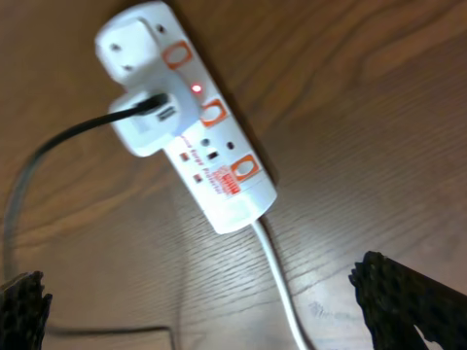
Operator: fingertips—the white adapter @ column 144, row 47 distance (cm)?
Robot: 20.8
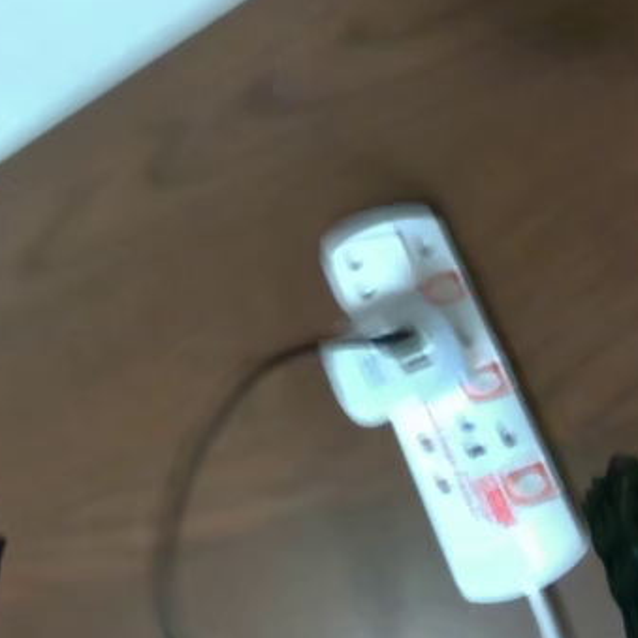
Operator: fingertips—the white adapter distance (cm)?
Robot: 21.8
